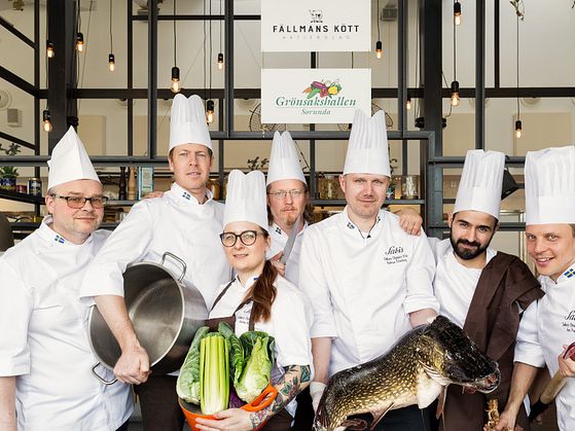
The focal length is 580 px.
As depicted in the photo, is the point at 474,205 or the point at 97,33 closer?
the point at 474,205

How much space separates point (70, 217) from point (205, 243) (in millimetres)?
477

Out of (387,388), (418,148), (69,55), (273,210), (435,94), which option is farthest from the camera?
(418,148)

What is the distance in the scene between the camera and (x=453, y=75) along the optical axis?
28.1 ft

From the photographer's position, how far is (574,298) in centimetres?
170

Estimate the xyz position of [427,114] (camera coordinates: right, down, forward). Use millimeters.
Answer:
(761, -548, 3117)

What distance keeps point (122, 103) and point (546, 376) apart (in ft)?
25.6

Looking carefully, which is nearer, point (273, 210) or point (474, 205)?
point (474, 205)

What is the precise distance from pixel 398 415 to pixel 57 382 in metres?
1.08

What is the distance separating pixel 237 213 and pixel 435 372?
791mm

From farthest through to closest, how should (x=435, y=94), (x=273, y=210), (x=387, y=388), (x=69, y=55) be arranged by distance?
(x=69, y=55) → (x=435, y=94) → (x=273, y=210) → (x=387, y=388)

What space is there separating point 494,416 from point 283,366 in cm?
70

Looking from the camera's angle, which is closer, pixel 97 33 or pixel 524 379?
pixel 524 379

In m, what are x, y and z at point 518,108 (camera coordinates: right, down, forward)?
(3.25, -1.50, 8.01)

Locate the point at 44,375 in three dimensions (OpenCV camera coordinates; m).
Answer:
(-0.75, 0.50, 1.82)

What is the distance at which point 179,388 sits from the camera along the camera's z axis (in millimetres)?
1521

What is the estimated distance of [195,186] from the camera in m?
2.14

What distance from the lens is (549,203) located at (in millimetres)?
1746

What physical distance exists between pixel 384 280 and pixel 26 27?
8.46 metres

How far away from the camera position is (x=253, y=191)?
1.92 meters

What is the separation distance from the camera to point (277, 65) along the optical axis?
8.21 metres

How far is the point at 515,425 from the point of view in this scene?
1.83m

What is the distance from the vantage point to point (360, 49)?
8.72 ft
